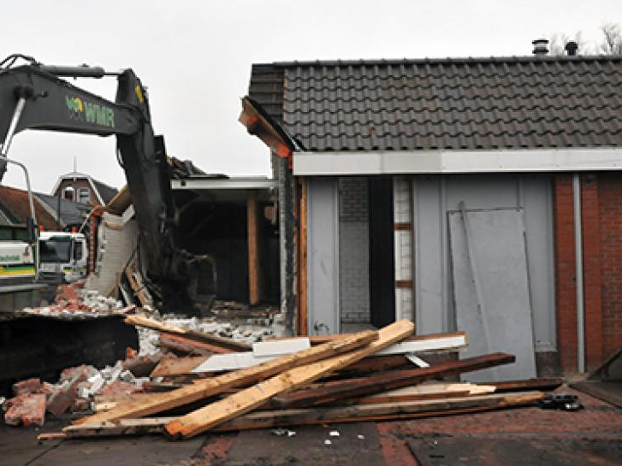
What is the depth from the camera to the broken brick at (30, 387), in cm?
878.1
